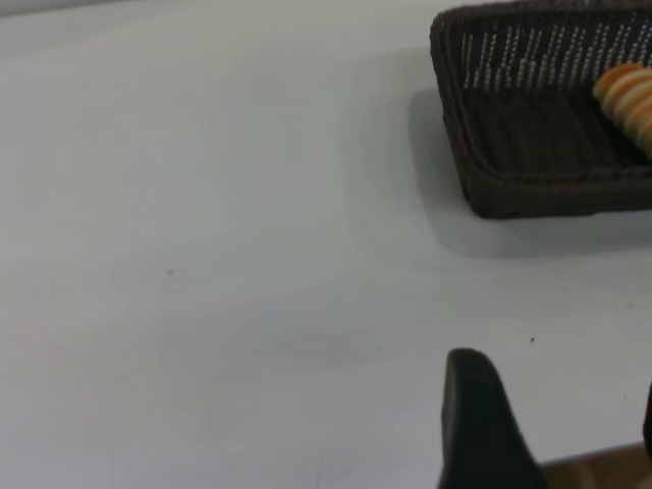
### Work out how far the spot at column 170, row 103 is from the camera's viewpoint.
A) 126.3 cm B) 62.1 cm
B) 62.1 cm

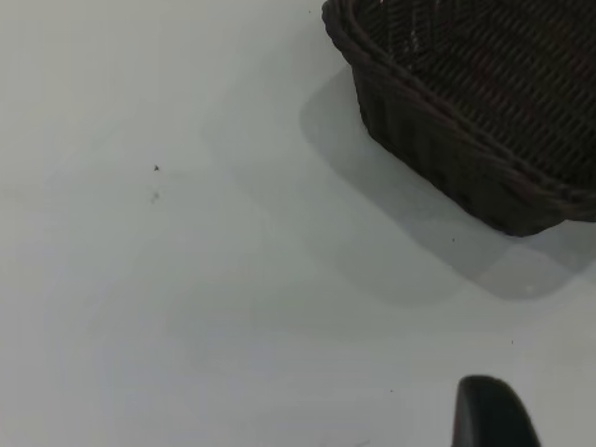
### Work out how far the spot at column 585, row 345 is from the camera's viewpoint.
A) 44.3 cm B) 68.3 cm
A) 44.3 cm

